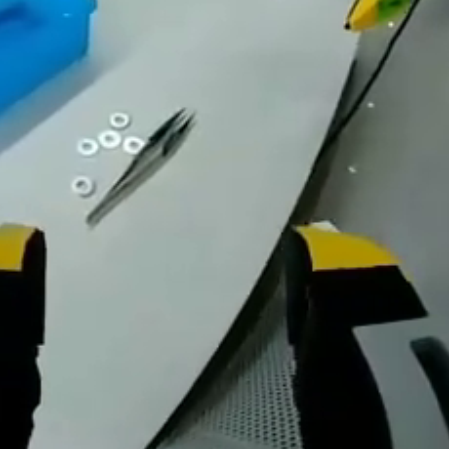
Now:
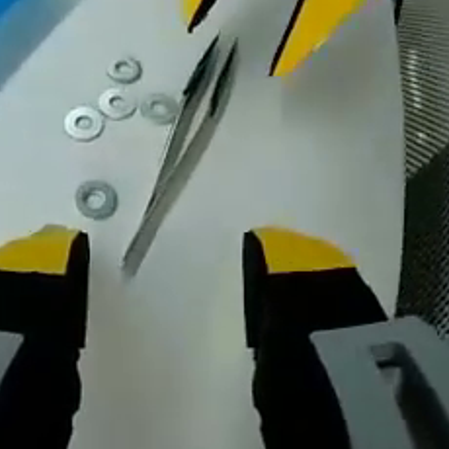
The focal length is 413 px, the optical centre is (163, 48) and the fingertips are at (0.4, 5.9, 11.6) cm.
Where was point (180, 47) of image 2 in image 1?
[158, 111]
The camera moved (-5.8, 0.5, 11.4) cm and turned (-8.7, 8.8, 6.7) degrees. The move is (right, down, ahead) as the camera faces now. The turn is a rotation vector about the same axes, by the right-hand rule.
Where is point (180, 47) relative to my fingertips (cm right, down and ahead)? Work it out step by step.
Same point in image 1: (158, 111)
Lens distortion: small
Corrected for the turn = (158, 111) rotated by (8.7, -8.8, -6.7) degrees = (98, 52)
Parallax in x = 98 − 180 = -82 px
Pixels from centre = 98 − 163 = -65 px
Depth = (focal length × move right − pixels from centre × move ahead) / parallax = (413 × (-5.8) − (-65) × 11.4) / (-82) = (-2395.4 − (-741)) / (-82) = -1654.4 / (-82) = 20.2 cm
Right of the camera = (x − centre x) × depth / focal length = (180 − 163) × 20.2 / 413 = 0.8 cm
Down from the camera = (y − centre y) × depth / focal length = (47 − 48) × 20.2 / 413 = 0.0 cm
Offset = (right, down, depth) − fingertips = (0.8, 0.0, 20.2) − (0.4, 5.9, 11.6) = (0.4, -5.9, 8.6) cm
If I closed now, would that point be between the fingertips? no
